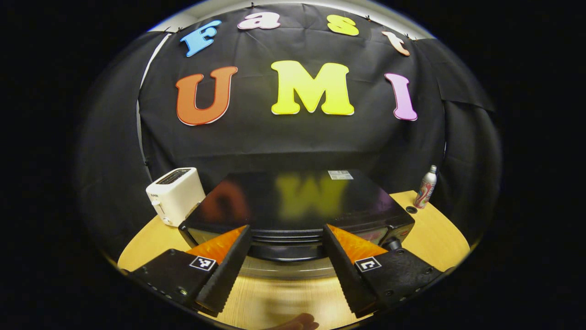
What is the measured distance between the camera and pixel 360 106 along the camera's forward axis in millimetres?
475

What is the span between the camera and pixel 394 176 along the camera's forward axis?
1.881 feet

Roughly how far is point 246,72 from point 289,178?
501 millimetres

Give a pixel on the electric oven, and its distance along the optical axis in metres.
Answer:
[297,206], 0.183 metres

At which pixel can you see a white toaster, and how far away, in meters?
(175, 194), 0.289 meters

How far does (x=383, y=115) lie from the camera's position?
0.48 meters

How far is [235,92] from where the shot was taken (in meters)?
0.45

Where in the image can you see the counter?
(430,233)

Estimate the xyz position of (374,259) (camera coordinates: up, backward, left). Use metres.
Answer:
(-0.065, -0.064, -0.053)

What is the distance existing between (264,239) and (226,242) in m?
0.04

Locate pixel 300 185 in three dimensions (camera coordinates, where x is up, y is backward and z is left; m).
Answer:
(-0.033, -0.241, -0.015)

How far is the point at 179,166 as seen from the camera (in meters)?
0.50

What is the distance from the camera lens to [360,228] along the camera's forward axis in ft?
0.43

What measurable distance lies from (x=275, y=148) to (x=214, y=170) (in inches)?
10.17

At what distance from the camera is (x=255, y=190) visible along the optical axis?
22.5 centimetres

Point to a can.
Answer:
(425, 187)

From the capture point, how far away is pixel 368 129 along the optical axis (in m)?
0.50

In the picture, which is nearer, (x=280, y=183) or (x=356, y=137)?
(x=280, y=183)

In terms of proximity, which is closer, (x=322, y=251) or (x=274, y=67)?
(x=322, y=251)

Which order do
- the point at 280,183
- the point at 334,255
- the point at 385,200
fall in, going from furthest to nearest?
the point at 280,183 → the point at 385,200 → the point at 334,255

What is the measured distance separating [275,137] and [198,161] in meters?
0.33
